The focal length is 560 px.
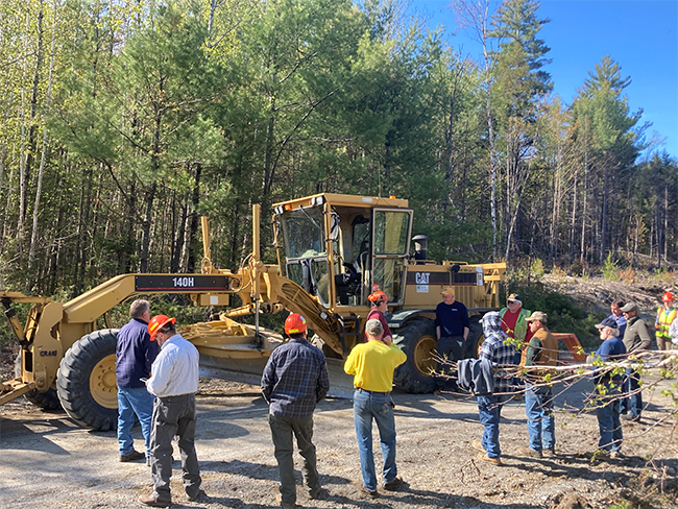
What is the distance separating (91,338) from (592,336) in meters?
15.4

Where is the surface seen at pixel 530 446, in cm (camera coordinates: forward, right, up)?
(602, 205, -206)

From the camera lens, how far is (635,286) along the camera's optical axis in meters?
23.7

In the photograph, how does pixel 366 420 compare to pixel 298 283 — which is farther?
pixel 298 283

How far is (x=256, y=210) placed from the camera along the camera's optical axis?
792 cm

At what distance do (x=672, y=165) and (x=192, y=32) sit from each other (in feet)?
155

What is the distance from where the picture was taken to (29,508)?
4.38 metres

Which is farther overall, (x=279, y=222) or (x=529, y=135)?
(x=529, y=135)

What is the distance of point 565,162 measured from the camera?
3425 centimetres

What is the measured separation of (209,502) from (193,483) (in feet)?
0.65

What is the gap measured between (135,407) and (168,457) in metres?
1.03

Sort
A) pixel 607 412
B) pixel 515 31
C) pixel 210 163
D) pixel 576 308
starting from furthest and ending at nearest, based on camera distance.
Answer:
pixel 515 31 → pixel 576 308 → pixel 210 163 → pixel 607 412

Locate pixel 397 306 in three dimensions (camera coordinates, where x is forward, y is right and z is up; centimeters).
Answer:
(1003, 105, -92)

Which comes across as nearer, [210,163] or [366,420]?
[366,420]

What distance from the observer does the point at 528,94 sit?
2948cm

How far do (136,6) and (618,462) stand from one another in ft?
46.2

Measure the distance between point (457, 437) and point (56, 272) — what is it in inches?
498

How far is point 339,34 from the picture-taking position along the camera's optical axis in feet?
52.8

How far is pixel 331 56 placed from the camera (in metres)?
15.9

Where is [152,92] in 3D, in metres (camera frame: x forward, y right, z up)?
(12.74, -4.21, 3.67)

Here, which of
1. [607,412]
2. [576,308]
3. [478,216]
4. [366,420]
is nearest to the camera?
[366,420]

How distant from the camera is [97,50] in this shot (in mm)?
15211

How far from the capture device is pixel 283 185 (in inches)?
639
